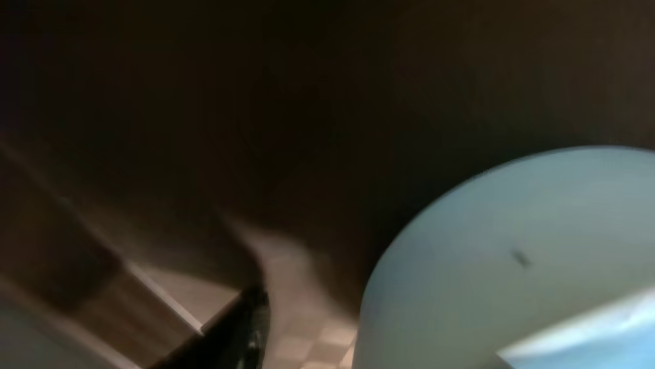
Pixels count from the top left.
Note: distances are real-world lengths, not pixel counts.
How far do you reckon pixel (148, 152) is from pixel (239, 221)?
approx 2.6 cm
What is the distance between the camera and pixel (99, 79)?
It's about 6.6 cm away.
From where this photo was taken, how far away is pixel (117, 245)?
That's 8.7 cm.
From the camera, how far is pixel (185, 148)?
Maybe 7.5 cm.
what depth is pixel (587, 142) at
The camera is 7.5 cm from pixel (587, 142).
How much distance lies between pixel (587, 142) and pixel (363, 211), point to point?
Just about 5.3 cm.
what depth is pixel (148, 152) at
Around 7.5 cm.
